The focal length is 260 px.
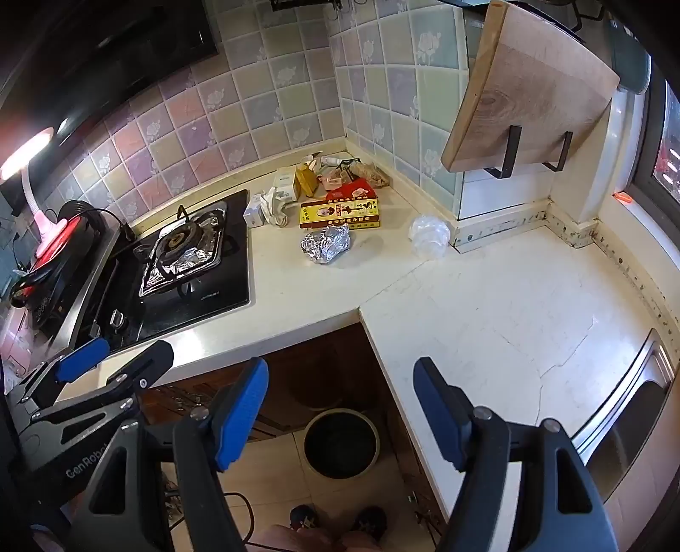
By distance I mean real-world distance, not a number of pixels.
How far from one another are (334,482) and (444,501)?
803mm

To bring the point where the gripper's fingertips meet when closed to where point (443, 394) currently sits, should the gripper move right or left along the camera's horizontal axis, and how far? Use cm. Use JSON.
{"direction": "right", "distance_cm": 3.7}

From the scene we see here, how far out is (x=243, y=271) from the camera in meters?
0.429

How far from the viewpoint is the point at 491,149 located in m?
0.242

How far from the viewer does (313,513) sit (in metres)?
0.690

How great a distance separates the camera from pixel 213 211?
575 mm

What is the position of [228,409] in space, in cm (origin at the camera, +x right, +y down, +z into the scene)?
(-4.0, 4.3, 8.0)

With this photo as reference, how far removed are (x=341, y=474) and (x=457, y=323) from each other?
718mm

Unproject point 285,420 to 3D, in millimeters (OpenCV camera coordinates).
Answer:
(-173, 407, 736)

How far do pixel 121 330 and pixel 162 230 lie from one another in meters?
0.310

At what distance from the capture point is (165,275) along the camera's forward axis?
0.416 metres

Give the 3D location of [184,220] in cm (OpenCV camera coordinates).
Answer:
(-41.1, -18.6, 57.9)

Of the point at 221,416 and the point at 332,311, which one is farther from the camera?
the point at 332,311

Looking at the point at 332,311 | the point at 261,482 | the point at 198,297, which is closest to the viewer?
the point at 332,311

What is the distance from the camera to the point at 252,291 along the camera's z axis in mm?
401

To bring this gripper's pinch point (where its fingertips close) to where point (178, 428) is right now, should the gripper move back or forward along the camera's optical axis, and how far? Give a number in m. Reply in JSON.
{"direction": "back", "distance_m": 0.064}

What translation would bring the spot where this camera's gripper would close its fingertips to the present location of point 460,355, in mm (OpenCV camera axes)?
(142, 41, 153)

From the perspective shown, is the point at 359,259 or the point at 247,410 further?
the point at 359,259

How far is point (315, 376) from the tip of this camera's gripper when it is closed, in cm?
43.9

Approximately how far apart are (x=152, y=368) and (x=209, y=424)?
7.1 cm

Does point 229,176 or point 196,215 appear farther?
point 229,176

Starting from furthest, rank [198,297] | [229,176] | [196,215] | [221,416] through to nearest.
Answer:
[229,176] → [196,215] → [198,297] → [221,416]

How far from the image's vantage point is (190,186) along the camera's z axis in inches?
25.38

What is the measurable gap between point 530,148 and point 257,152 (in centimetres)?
67.6

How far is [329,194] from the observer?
0.511 metres

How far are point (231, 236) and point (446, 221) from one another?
0.415 metres

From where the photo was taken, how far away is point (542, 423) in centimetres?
6.4
